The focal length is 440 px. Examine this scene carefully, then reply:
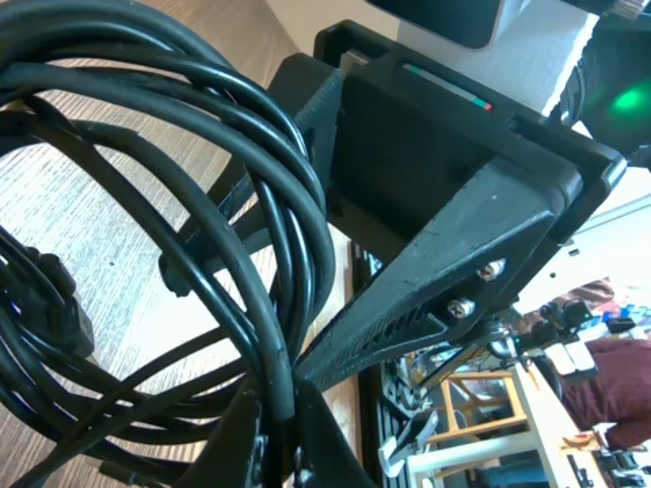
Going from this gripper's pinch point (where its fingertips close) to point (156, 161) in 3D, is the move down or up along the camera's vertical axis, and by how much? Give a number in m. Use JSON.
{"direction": "up", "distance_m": 0.048}

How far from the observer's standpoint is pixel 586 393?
2.32 metres

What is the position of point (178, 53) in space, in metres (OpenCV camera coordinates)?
(-0.025, -0.033, 0.074)

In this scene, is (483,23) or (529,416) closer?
(483,23)

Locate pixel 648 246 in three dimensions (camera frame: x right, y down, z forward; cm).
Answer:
(26.9, 0.2, 39.2)

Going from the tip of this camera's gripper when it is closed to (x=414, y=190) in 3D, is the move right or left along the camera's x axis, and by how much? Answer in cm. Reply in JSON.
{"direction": "right", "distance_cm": 3.8}

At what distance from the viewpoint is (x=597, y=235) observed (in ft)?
1.33

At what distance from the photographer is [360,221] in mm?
167

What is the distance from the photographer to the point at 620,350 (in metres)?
2.37

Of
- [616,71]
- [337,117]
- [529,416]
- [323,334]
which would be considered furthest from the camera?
[529,416]

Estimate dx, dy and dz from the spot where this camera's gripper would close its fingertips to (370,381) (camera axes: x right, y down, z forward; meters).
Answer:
(0.055, 0.106, 0.358)

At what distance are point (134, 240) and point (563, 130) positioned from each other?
0.24 metres

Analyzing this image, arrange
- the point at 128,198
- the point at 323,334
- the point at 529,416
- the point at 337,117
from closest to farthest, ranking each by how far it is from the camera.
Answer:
1. the point at 128,198
2. the point at 323,334
3. the point at 337,117
4. the point at 529,416

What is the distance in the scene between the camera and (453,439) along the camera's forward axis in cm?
226.7

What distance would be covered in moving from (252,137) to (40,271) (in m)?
0.07

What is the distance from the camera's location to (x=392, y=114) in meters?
0.13

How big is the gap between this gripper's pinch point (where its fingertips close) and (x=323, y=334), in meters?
0.02

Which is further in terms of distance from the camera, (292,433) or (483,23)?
(483,23)

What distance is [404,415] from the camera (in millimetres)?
461

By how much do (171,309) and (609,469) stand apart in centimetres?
255.2

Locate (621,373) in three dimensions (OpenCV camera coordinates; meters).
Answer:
(1.463, 0.644, 2.314)

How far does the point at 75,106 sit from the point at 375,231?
22.6 centimetres

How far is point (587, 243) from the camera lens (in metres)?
0.41

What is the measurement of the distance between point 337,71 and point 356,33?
2.7cm

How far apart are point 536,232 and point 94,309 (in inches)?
8.37

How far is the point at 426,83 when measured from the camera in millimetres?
131

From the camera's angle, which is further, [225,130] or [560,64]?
[560,64]
